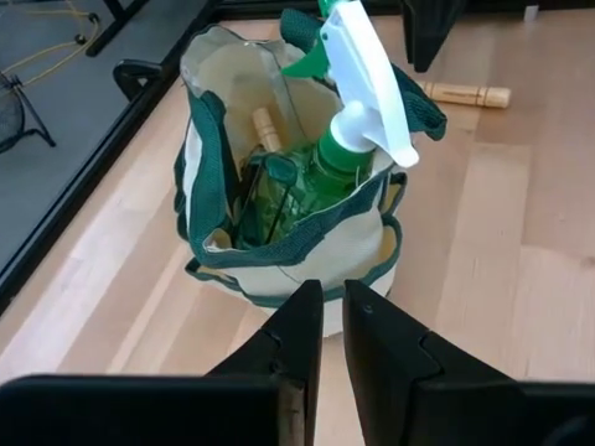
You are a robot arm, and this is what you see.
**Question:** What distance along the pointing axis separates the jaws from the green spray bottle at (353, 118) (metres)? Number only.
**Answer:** 0.105

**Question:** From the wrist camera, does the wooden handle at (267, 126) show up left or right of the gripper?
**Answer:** left

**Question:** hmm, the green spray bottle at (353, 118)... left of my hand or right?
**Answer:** right

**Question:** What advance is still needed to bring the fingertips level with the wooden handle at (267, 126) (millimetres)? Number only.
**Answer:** 252

